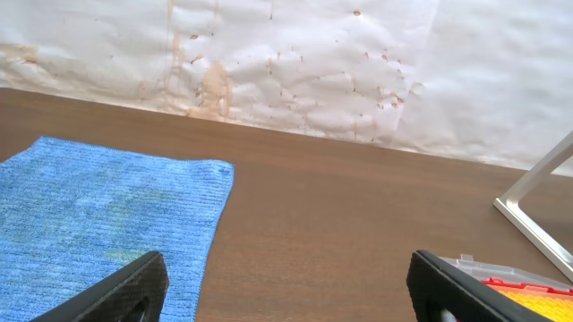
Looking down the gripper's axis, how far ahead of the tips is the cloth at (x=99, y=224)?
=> 168 mm.
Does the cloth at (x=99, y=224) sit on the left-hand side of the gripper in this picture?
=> Yep.
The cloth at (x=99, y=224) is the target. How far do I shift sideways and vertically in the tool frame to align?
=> Left by 209 mm, down by 129 mm.
